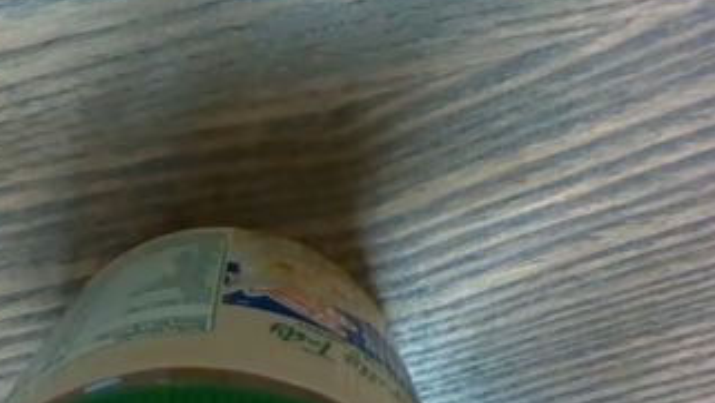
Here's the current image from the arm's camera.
The camera's distance to pixel (299, 306) comes out to 102 mm.
Comparing pixel (693, 352) and pixel (317, 259), the more distant object is pixel (693, 352).
The camera's distance to pixel (571, 261) comes out to 145 mm.
Pixel (210, 83) appears at a camera distance of 127 mm.
Seen from the camera, pixel (404, 219) lies at a depth of 138 mm.
The range from the camera to pixel (395, 94) is 133 mm.
